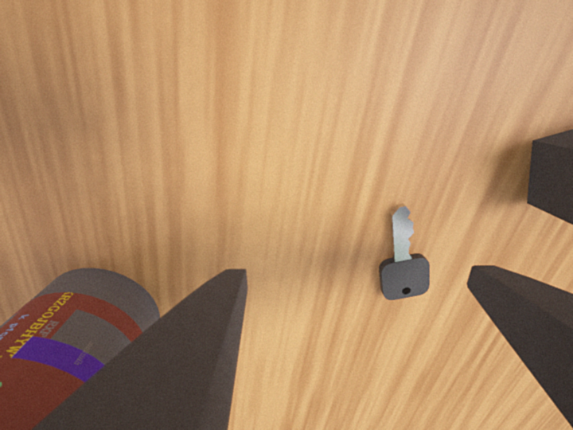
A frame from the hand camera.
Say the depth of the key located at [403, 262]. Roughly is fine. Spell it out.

One hundred thirteen millimetres

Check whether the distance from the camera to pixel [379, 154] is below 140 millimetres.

Yes

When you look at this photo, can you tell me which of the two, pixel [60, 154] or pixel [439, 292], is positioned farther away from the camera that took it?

Pixel [439, 292]

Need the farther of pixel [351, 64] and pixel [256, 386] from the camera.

Pixel [256, 386]

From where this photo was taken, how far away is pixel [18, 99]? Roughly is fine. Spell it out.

Eighty-seven millimetres

